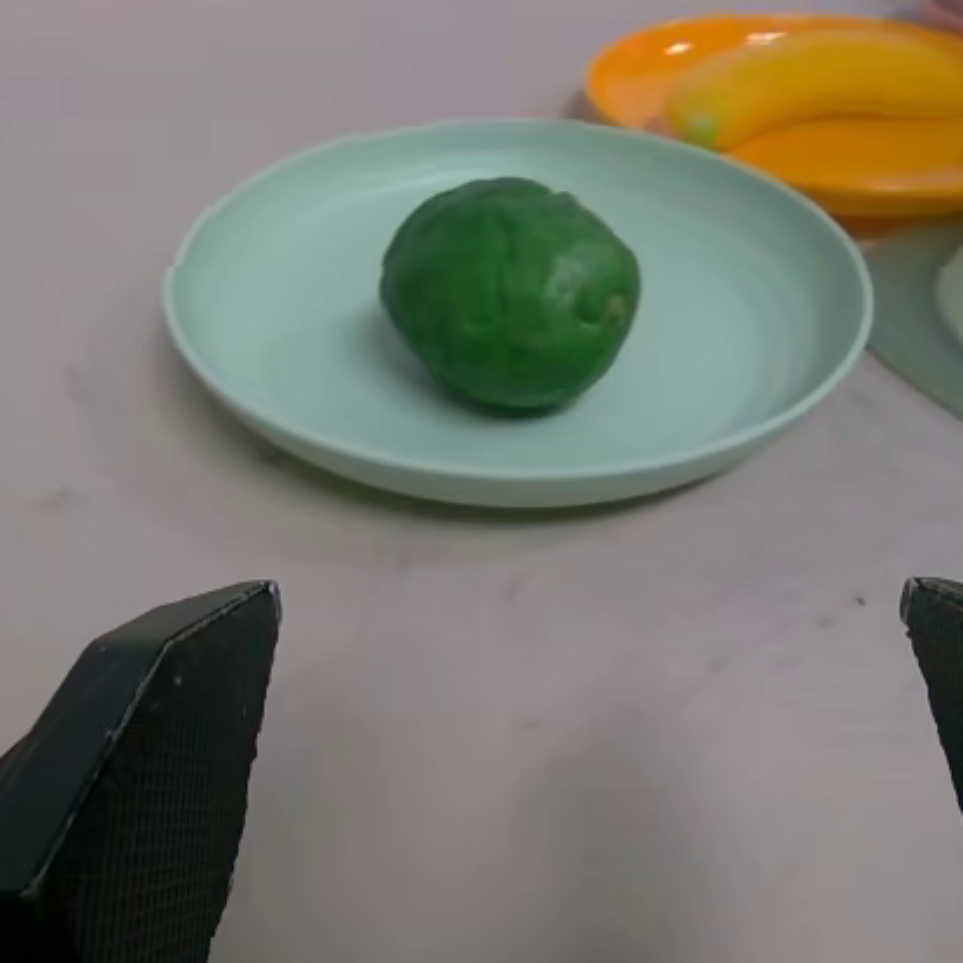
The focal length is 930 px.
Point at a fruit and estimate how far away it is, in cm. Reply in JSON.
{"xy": [506, 283], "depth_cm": 20.3}
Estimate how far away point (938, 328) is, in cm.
26.2
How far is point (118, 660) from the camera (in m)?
0.075
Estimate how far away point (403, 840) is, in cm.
14.8
